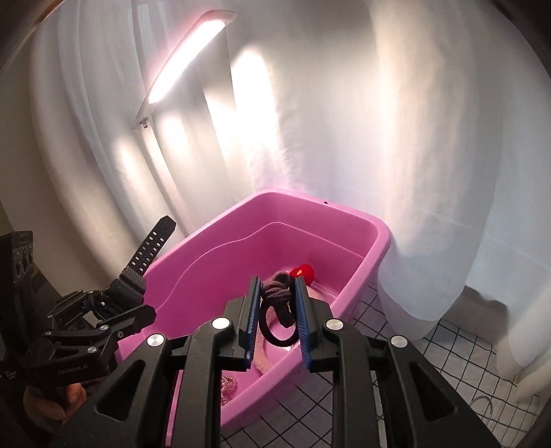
Question: At what distance from the camera does the point at x=238, y=130 appear?
[A] 22 inches
[B] 15 inches
Answer: B

Question: closer one? the point at x=146, y=134 / the point at x=394, y=231
[A] the point at x=394, y=231
[B] the point at x=146, y=134
Answer: A

Question: How far off is the point at x=201, y=123 from whoever took this picture?
[A] 32 inches
[B] 60 inches
[C] 17 inches
Answer: C

Question: Using depth, how far is the point at x=203, y=263 from the point at x=394, y=231?
[A] 1 inch
[B] 6 inches
[C] 3 inches
[D] 12 inches
Answer: D

Question: Give me the direct distance from the point at x=315, y=349 to the point at x=146, y=134.
[A] 28 inches
[B] 19 inches
[C] 13 inches
[D] 41 inches
Answer: B

